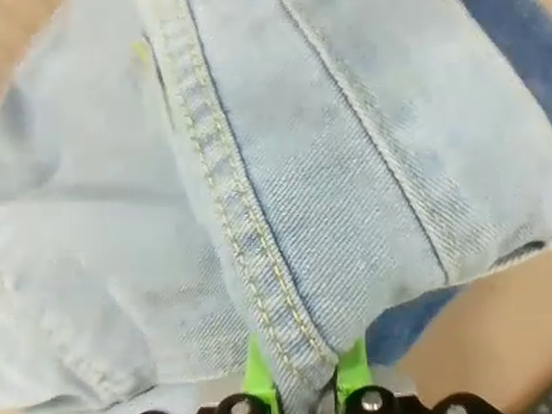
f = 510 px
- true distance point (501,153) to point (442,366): 176 millimetres
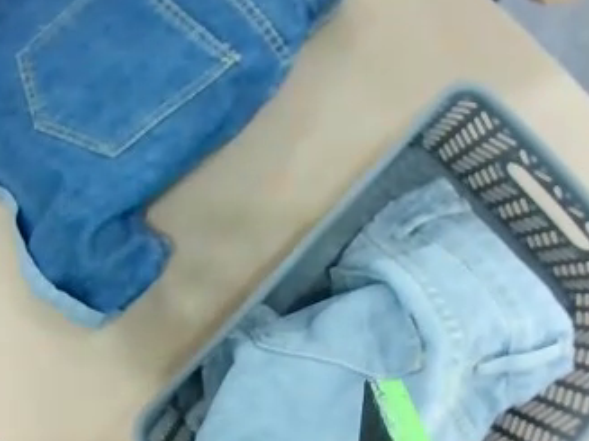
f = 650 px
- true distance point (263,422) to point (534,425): 218 millimetres
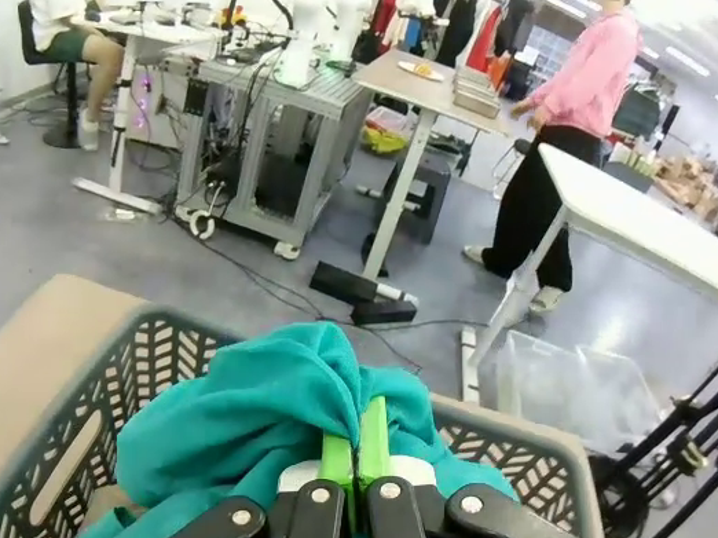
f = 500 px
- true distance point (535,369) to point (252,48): 1901 millimetres
